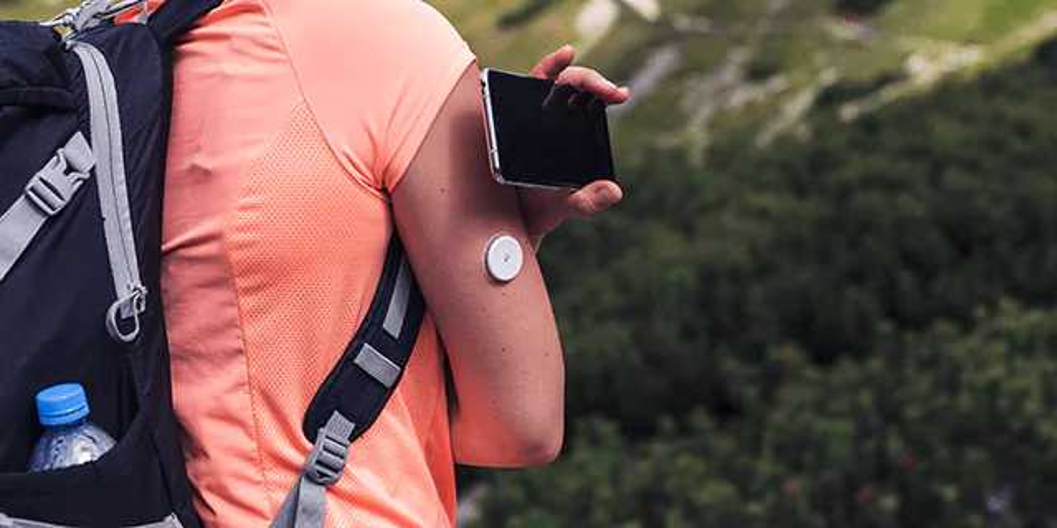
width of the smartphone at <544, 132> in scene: 3.1 inches
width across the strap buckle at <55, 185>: 1.3 inches
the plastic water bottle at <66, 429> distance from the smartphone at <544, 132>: 15.0 inches
